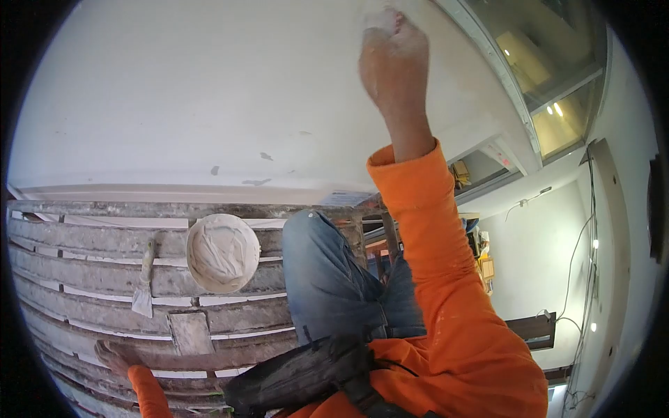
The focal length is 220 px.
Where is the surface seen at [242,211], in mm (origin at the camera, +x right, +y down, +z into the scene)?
(-243, 7, 520)

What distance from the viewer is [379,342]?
0.359m

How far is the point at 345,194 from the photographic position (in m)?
0.887

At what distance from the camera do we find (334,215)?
68.4cm

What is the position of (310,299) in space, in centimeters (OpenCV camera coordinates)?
(-5.3, 18.0, 39.8)

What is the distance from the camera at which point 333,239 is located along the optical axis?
464 millimetres

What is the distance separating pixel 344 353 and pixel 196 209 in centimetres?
46.8

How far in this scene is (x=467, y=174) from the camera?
11.306 feet

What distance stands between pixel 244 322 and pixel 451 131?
2.634 ft

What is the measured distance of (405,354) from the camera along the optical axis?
33.5cm

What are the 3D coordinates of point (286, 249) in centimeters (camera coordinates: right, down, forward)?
(-11.1, 9.1, 46.1)

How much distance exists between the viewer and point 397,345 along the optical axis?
35.4 centimetres

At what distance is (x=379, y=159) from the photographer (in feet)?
0.819

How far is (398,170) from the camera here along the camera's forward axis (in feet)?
0.663
